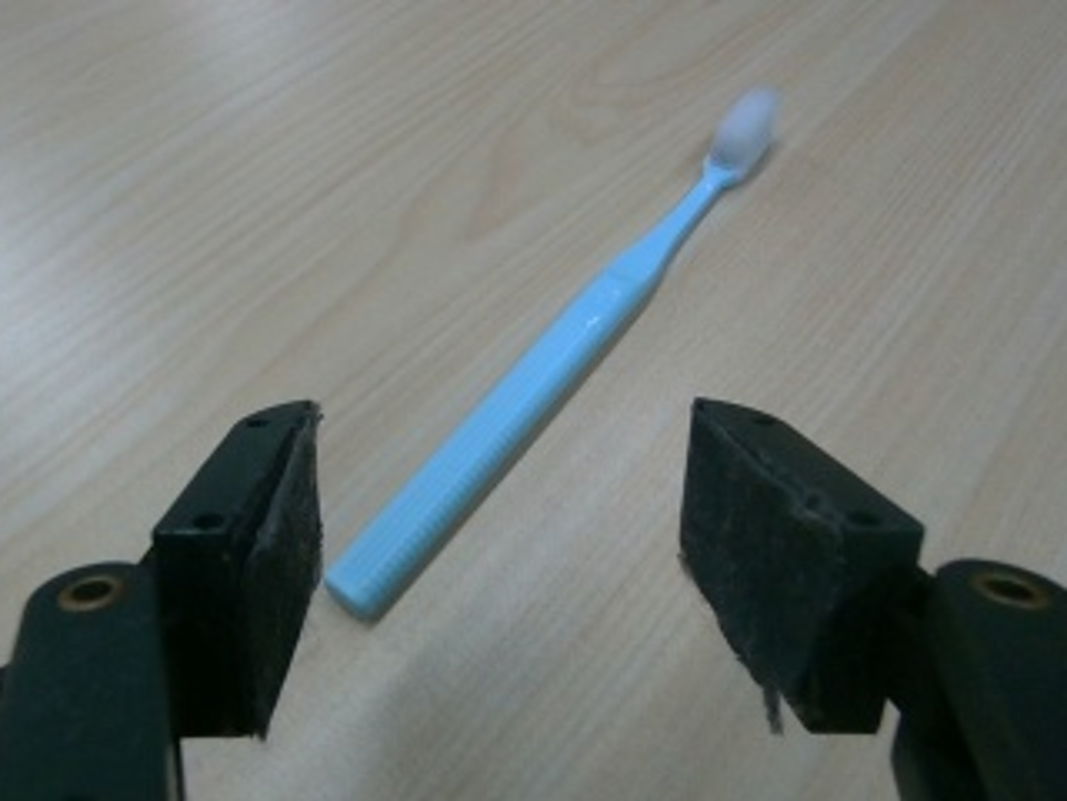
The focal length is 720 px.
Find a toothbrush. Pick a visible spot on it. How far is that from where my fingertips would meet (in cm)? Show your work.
Where the fingertips would meet: at (512, 441), depth ≈ 11.2 cm
Toothbrush: at (541, 378), depth ≈ 16.8 cm
Ahead = object depth − fingertip depth = 16.8 − 11.2 = 5.6 cm
Right of the fingertips ≈ 1.2 cm
Down from the fingertips ≈ -1.1 cm
Straight-line distance = √(ahead² + right² + down²) = √(5.6² + 1.2² + (-1.1)²) = 5.8 cm
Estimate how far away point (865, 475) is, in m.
0.151
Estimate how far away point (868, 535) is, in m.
0.065
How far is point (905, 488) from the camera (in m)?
0.148
